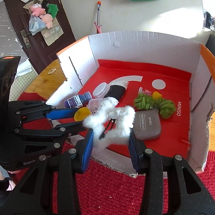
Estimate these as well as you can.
The photo places the grey eye-shadow case near x=147, y=127 at a depth of 14 cm.
The photo places the surface at x=114, y=53 at a depth of 24 cm.
The depth of the yellow cap near x=81, y=114 is 16 cm.
Between the surface at x=190, y=126 and the surface at x=117, y=84, the one that comes first in depth is the surface at x=190, y=126.
Seen from the camera, the white fluffy hair clip near x=110, y=119 lies at a depth of 12 cm.
The camera sees the surface at x=122, y=131 at a depth of 11 cm.
